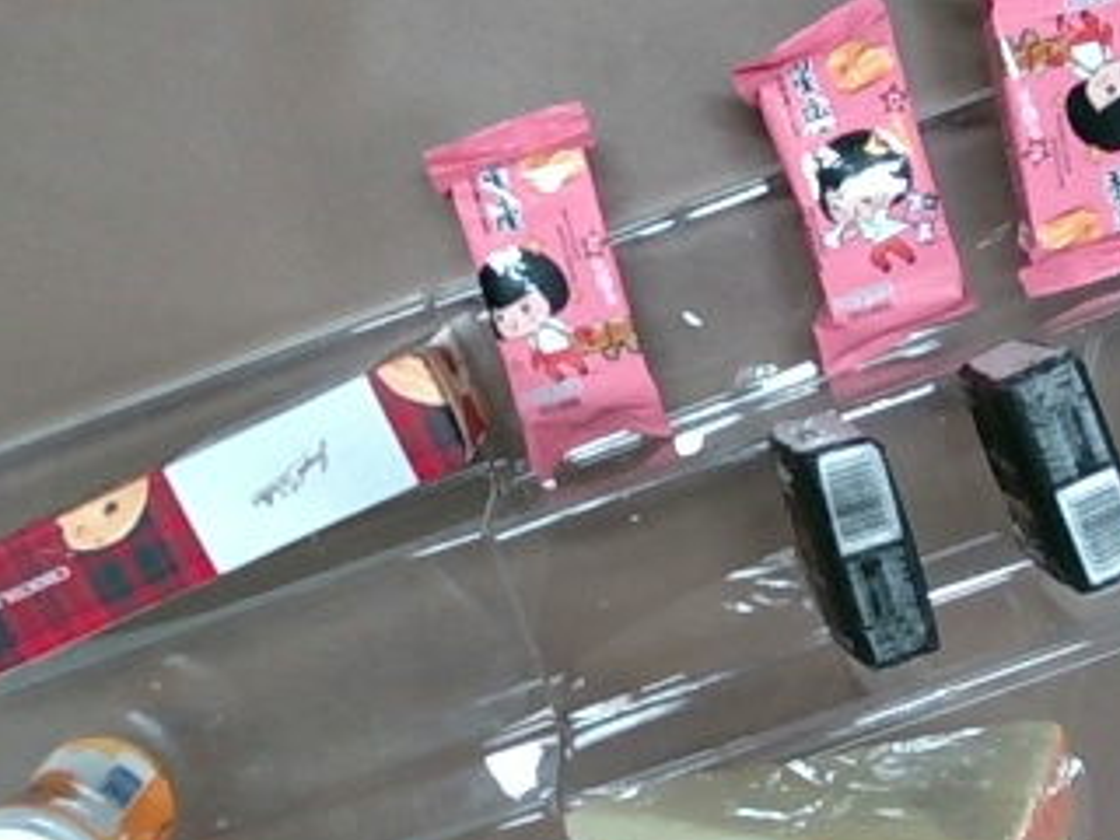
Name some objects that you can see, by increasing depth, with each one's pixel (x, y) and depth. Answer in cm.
small black box: [859, 551]; 40.8 cm
pink snack packet: [523, 194]; 46.4 cm

